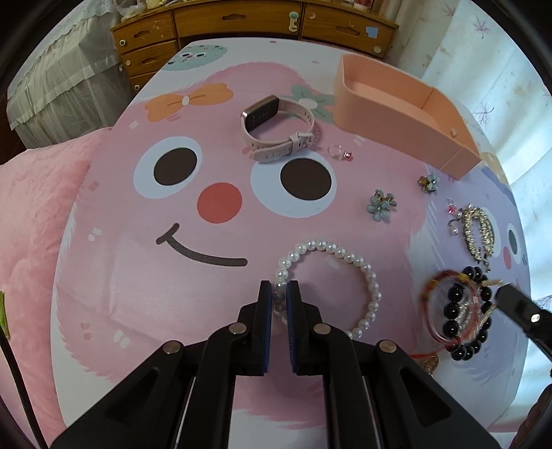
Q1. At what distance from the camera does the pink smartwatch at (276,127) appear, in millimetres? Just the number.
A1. 183

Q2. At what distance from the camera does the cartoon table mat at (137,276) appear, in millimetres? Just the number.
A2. 130

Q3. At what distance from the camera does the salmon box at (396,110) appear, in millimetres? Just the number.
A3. 145

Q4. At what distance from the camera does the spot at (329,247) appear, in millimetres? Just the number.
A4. 144

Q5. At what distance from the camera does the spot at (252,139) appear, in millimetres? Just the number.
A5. 154

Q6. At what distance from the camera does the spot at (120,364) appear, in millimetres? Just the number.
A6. 106

